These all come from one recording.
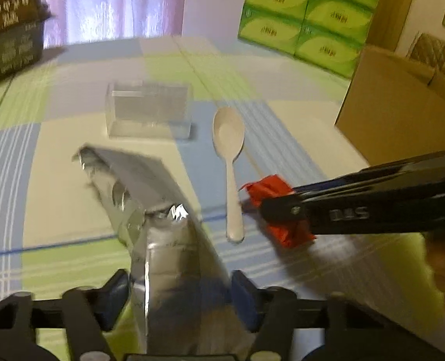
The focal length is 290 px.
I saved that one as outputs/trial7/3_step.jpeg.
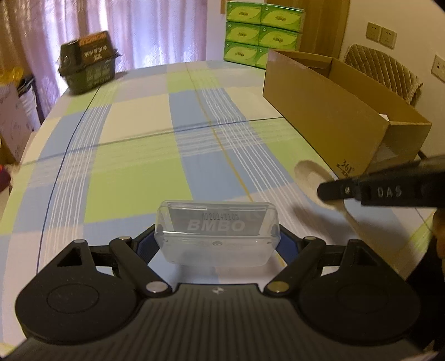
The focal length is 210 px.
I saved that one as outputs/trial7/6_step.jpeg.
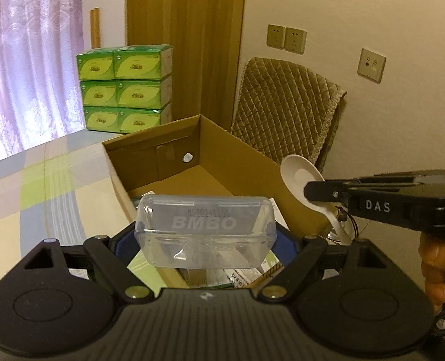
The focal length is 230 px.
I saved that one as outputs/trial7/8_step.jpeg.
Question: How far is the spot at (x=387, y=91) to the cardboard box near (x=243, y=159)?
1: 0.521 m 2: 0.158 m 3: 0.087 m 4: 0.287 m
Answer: 1: 0.521 m

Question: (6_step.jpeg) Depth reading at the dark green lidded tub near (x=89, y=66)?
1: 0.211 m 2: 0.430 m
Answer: 2: 0.430 m

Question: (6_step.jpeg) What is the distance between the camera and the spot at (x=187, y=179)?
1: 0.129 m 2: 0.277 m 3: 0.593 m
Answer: 2: 0.277 m

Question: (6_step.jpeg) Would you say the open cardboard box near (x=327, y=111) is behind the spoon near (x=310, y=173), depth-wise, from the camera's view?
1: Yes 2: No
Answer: 1: Yes

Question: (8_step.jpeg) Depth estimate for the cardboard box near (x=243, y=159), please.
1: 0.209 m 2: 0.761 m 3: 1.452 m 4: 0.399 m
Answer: 4: 0.399 m

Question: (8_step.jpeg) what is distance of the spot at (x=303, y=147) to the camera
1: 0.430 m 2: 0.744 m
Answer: 2: 0.744 m

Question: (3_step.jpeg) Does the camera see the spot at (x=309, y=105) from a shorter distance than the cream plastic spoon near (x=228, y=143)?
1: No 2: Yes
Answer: 1: No

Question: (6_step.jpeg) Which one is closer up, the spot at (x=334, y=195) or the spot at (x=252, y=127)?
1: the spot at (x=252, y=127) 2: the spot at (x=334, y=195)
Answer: 2: the spot at (x=334, y=195)

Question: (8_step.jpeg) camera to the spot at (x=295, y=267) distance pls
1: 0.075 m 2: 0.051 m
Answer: 1: 0.075 m

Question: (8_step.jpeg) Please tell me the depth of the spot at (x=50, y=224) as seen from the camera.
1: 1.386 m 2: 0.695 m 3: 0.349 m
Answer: 3: 0.349 m

